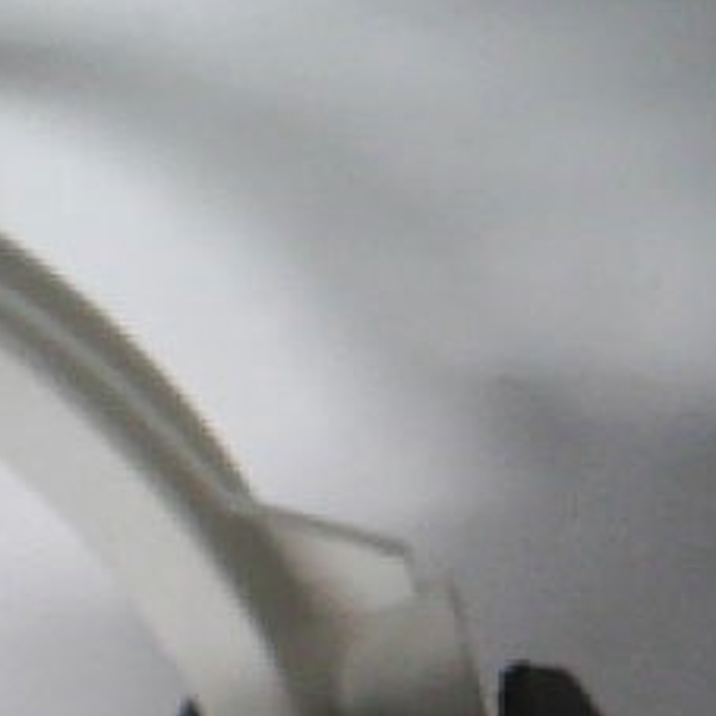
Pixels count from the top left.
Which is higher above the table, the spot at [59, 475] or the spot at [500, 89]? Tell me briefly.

The spot at [59, 475] is higher.

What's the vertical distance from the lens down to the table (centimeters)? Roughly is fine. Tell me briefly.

It's 16 cm up.

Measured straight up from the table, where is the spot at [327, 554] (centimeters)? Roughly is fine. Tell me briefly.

Its height is 6 cm.

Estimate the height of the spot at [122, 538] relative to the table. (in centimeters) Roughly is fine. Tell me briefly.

It's 7 cm up.

